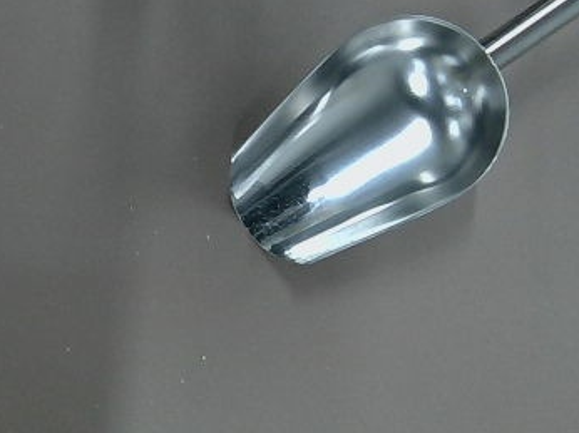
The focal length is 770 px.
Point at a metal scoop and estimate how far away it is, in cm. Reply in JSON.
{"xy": [394, 127], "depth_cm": 40.1}
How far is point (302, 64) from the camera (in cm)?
43.0
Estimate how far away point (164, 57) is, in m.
0.43
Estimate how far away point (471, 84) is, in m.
0.40
